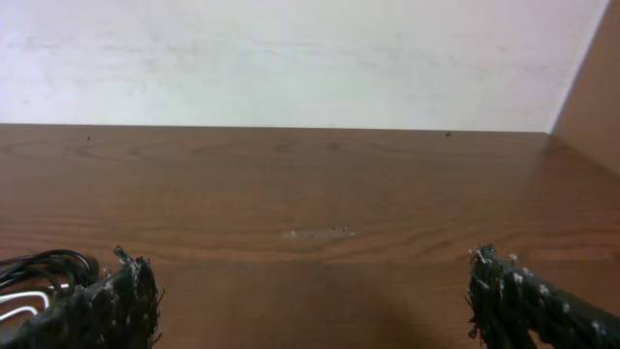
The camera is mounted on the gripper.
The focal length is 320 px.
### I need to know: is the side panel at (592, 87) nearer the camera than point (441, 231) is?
no

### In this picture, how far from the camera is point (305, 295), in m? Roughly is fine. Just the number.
0.29

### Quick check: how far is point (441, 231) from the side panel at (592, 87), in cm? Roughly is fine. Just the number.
47

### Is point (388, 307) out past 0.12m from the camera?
yes

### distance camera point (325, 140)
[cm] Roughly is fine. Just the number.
58

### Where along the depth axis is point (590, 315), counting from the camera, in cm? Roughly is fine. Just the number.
6

